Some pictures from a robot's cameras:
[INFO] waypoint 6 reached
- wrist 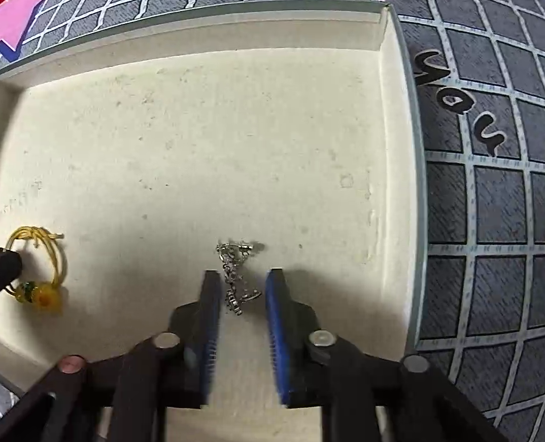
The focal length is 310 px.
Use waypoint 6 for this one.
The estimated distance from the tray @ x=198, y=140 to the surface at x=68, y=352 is 0.145 m.
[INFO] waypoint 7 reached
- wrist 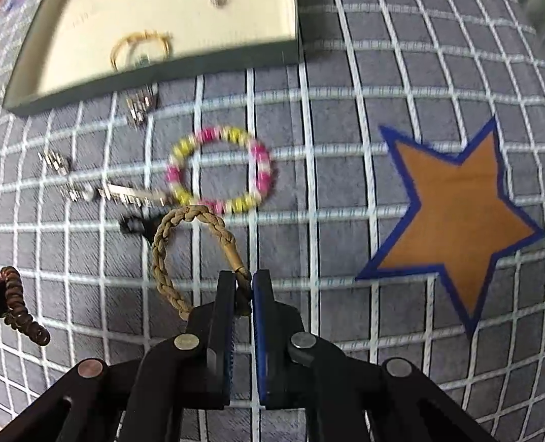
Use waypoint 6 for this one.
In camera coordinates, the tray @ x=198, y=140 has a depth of 0.149 m.
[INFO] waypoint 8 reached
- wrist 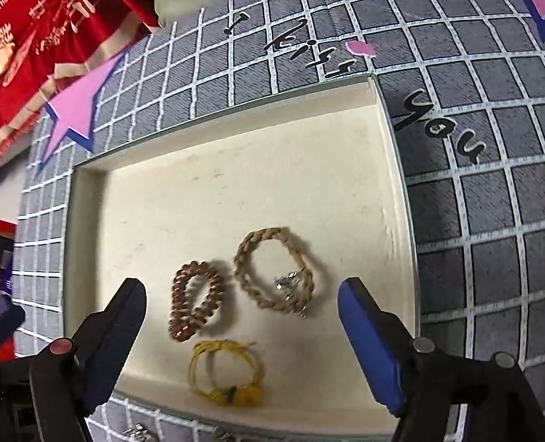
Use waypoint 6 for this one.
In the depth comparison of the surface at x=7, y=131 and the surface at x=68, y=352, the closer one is the surface at x=68, y=352.
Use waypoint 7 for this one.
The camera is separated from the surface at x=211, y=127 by 0.215 m.
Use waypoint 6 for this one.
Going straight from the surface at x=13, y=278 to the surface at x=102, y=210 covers 0.083 m.
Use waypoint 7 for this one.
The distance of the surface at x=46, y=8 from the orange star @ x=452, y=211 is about 0.476 m.
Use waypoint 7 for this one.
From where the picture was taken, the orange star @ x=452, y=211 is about 0.194 m away.
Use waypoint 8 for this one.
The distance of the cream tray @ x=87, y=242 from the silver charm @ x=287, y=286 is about 0.217 m.
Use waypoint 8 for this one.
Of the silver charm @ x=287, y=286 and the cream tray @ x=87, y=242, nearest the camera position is the silver charm.
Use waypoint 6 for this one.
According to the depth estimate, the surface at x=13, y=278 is 0.144 m from the camera.
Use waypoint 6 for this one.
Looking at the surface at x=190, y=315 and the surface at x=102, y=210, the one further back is the surface at x=102, y=210.
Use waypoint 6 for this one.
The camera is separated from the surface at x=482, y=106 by 0.133 m.
